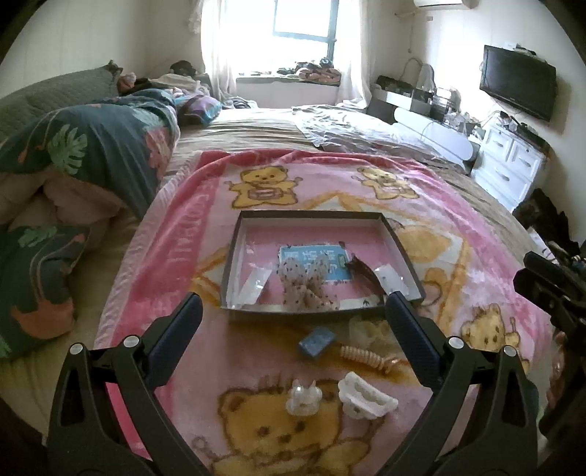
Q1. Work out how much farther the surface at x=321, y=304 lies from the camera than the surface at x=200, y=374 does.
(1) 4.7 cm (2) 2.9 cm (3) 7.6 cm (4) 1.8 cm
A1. (3)

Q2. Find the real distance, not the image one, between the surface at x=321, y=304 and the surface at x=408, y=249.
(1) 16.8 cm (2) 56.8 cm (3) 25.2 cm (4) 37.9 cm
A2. (3)

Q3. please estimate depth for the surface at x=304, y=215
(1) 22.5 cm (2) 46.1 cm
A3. (2)

